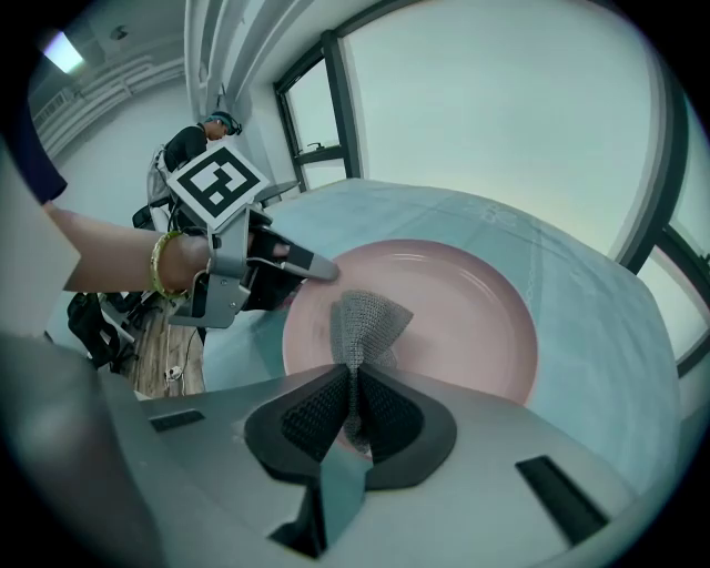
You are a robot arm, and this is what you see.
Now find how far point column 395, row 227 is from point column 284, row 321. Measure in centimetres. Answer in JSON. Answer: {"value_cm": 27.7}
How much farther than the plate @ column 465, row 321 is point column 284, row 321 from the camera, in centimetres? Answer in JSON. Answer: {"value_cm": 3.7}
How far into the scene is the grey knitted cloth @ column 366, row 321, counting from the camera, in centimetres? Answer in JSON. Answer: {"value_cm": 11.8}
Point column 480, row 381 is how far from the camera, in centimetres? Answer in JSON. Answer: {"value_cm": 11.7}
